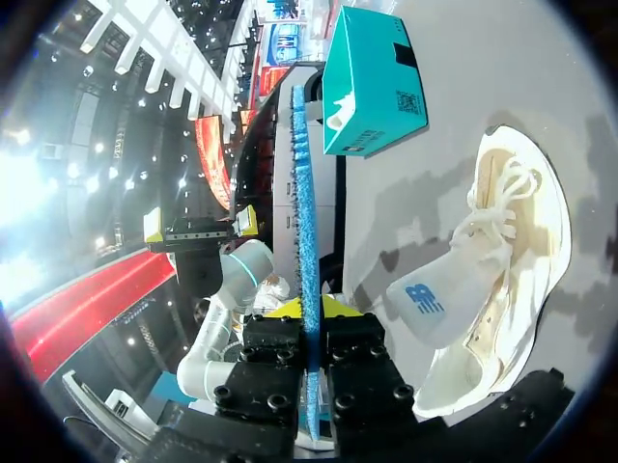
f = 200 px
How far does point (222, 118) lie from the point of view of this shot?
5.86m
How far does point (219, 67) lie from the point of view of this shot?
5.48m
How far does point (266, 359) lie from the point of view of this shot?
0.06m
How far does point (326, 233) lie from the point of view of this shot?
2.72m
